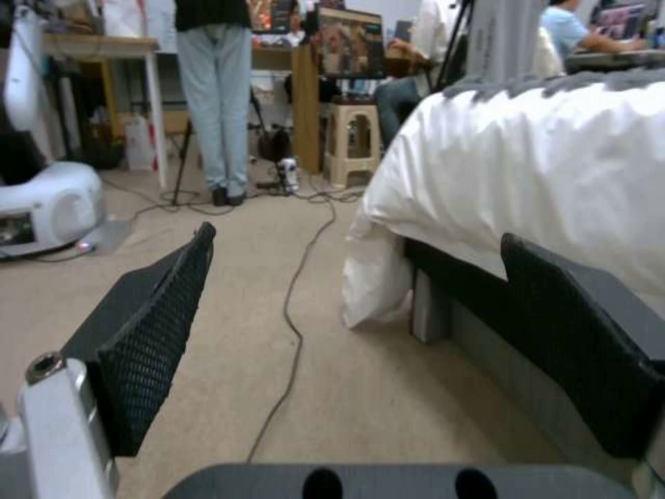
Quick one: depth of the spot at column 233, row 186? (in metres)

I'd estimate 1.951 metres.

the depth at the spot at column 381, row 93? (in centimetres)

Close to 246.7 centimetres.

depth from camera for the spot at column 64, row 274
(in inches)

Roughly 50.4 inches from the viewpoint.

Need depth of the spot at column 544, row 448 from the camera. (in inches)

Maybe 27.4 inches.

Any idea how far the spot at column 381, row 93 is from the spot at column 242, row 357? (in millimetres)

Looks like 1973 millimetres.

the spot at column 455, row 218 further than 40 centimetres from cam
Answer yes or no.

Yes.

